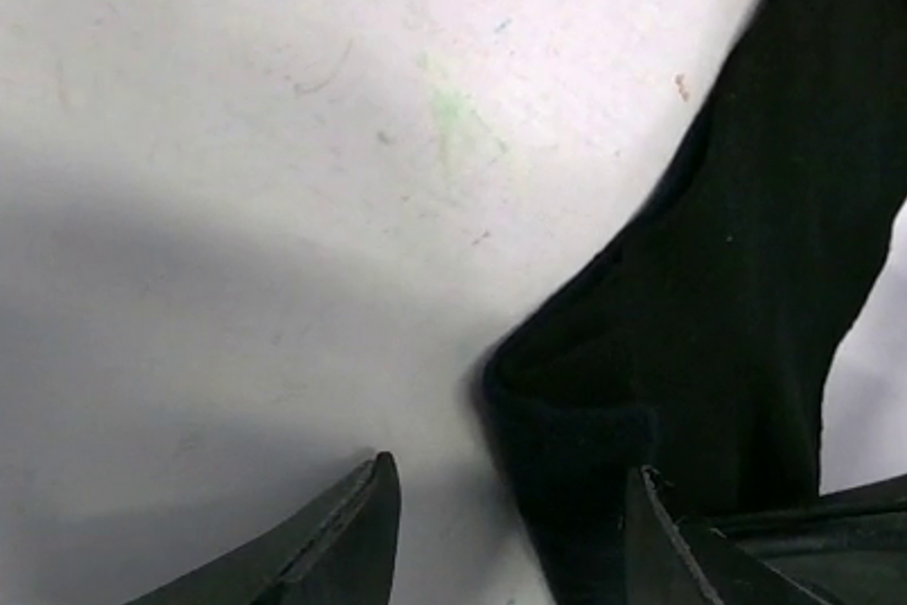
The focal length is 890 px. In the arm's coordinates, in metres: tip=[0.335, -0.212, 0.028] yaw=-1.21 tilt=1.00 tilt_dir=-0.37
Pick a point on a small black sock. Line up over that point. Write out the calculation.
Small black sock: pixel (677, 360)
Spot straight below the gripper: (438, 459)
Gap right in the image ~ 0.064 m
Gap up in the image ~ 0.011 m
Image right, in the arm's axes = (cos(yaw), sin(yaw)) = (cos(-1.21), sin(-1.21)) = (0.353, -0.936)
Image up, in the arm's axes = (-sin(yaw), cos(yaw)) = (0.936, 0.353)
Move = gap right * image right + gap up * image up = 0.064 * (0.353, -0.936) + 0.011 * (0.936, 0.353) = (0.033, -0.056) m
Goal = tip + move = (0.335, -0.212) + (0.033, -0.056) = (0.368, -0.268) m
Length of the move = sqrt(0.033**2 + (-0.056)**2) = 0.065 m
Lined up already (within 0.02 m)? 0.065 >= 0.02, so no
